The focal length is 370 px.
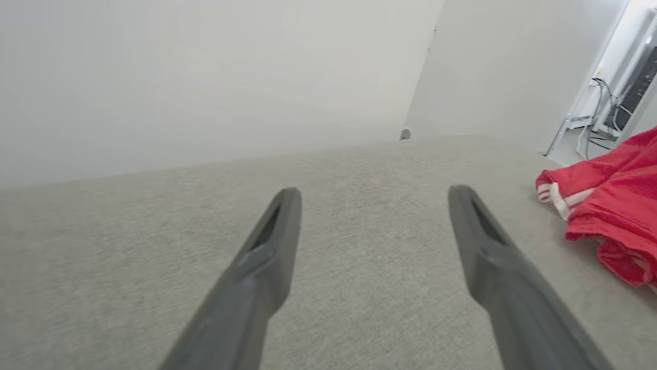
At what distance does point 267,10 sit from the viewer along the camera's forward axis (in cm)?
43.5

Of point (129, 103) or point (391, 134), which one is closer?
point (129, 103)

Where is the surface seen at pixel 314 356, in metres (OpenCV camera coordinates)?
(-0.006, 0.085, 0.197)

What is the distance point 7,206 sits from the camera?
0.857 ft

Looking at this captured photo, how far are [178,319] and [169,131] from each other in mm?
303

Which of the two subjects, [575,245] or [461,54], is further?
[461,54]

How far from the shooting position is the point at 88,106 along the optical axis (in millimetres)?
395

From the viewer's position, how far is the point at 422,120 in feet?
2.52

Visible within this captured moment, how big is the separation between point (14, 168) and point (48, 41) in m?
0.13

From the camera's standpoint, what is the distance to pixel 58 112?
0.38 m

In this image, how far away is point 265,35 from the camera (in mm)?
453

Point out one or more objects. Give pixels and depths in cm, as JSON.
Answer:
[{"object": "plain pale wall", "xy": [160, 16], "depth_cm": 38.2}]

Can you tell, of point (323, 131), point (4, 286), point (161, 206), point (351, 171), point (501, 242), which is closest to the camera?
point (501, 242)

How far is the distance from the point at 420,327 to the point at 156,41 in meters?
0.37

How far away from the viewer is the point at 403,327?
219 mm

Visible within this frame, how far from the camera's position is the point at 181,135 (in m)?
0.47

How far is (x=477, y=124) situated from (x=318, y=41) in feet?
1.89

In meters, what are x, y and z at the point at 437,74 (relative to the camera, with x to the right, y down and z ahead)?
(0.223, -0.226, 0.718)
